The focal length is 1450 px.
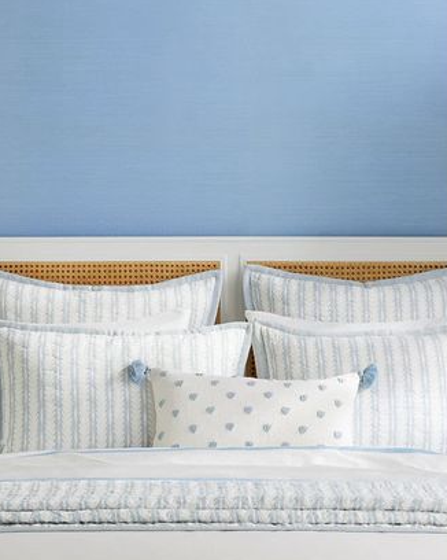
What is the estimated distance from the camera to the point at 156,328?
13.4ft

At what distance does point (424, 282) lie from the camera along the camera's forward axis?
4.26 meters

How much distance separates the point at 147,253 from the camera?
14.3ft

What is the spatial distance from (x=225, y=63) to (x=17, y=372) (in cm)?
117

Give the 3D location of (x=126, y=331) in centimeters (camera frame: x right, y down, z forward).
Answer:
(-27, 14, 406)

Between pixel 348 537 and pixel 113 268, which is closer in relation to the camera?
pixel 348 537

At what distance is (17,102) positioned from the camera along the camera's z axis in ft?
14.4

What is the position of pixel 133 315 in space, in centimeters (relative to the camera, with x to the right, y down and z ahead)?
(-26, 10, 418)

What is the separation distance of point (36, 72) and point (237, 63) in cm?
61

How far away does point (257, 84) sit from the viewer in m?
4.43

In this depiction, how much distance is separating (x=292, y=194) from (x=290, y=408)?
920 millimetres

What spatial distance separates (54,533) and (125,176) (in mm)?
1831

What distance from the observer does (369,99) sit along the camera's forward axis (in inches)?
175

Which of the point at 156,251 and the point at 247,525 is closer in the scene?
the point at 247,525

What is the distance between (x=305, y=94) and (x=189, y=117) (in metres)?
0.36

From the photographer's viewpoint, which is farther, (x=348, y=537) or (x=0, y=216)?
(x=0, y=216)

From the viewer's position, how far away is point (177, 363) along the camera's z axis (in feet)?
13.0

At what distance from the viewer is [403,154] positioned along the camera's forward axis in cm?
445

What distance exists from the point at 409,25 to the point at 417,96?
0.22 meters

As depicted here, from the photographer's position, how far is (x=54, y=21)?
14.4ft

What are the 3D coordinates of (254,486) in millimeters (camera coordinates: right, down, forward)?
(62, 413, 2891)
